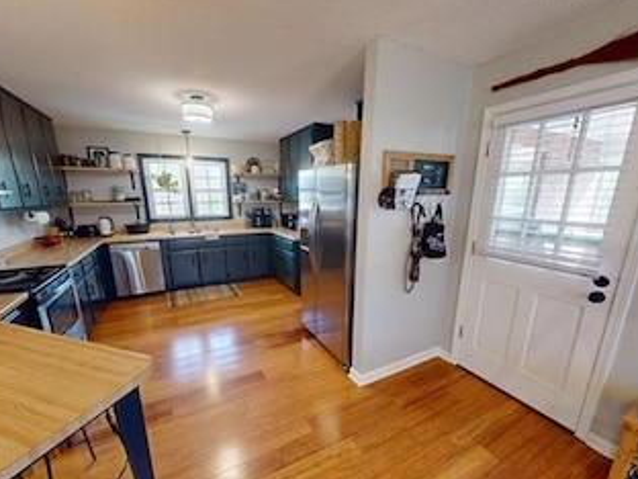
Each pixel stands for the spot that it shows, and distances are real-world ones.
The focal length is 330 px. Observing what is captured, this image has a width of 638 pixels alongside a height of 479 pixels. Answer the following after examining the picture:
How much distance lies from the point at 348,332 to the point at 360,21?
74.6 inches

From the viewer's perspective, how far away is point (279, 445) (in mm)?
1753

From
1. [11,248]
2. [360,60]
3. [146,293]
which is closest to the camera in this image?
[360,60]

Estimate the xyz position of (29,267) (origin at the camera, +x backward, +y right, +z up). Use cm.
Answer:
(-238, -216, -23)

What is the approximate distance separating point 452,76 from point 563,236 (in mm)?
1181

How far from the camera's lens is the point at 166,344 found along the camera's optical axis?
276 cm

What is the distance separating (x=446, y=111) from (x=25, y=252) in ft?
12.3

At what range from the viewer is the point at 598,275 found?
5.73ft

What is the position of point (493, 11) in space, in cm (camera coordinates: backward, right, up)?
(-169, 82, 106)

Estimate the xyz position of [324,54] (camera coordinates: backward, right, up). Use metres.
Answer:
(-2.11, 0.02, 1.10)

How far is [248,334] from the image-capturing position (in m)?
2.95

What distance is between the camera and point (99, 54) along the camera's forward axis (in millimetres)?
1999

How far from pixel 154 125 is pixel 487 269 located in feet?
12.0

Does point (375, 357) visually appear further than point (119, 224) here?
No

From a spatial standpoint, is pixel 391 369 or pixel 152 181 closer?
pixel 391 369

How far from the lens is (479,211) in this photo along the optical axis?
2.27 meters

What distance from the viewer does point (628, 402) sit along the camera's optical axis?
1671 mm

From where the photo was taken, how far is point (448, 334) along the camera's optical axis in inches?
100

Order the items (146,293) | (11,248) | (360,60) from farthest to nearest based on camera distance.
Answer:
1. (146,293)
2. (11,248)
3. (360,60)

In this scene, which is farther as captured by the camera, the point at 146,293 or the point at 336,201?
the point at 146,293

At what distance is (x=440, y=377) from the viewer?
7.75 ft

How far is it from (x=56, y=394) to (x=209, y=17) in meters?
1.68

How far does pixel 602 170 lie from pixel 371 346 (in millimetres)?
1604
